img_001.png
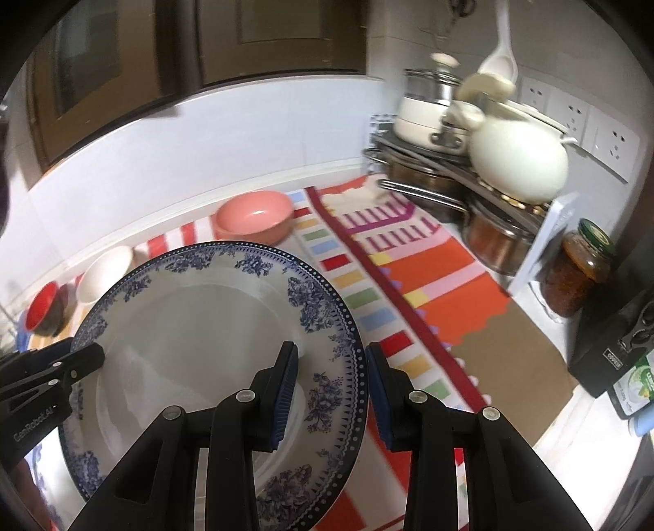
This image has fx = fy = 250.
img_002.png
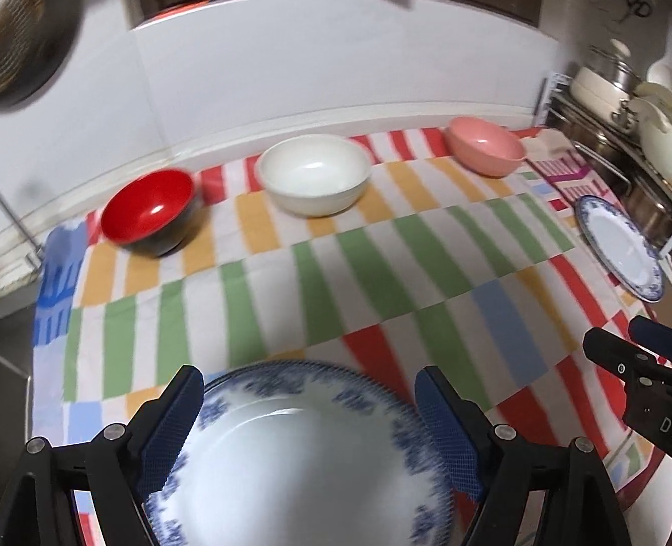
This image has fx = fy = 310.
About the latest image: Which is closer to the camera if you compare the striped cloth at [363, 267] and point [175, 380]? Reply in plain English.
Point [175, 380] is closest.

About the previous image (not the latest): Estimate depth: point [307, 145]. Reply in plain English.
Estimated at 0.432 metres.

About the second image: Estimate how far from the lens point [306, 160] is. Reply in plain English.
It's roughly 0.363 metres from the lens.

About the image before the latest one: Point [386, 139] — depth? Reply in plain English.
It's about 0.404 metres away.

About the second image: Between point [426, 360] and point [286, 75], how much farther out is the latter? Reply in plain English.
0.100 metres behind.

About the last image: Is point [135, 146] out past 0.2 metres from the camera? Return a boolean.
True

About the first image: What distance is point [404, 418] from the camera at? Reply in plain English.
Estimated at 0.070 metres.

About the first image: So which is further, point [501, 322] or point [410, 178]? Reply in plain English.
That's point [410, 178].

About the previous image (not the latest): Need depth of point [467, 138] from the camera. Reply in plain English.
The camera is 0.313 metres from point [467, 138].

